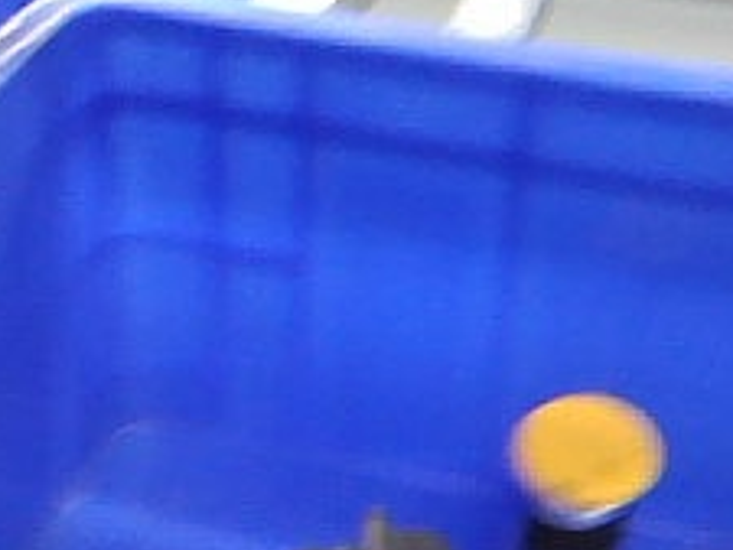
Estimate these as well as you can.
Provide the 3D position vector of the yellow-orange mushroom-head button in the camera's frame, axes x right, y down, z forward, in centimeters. (6.1, 5.8, 42.1)
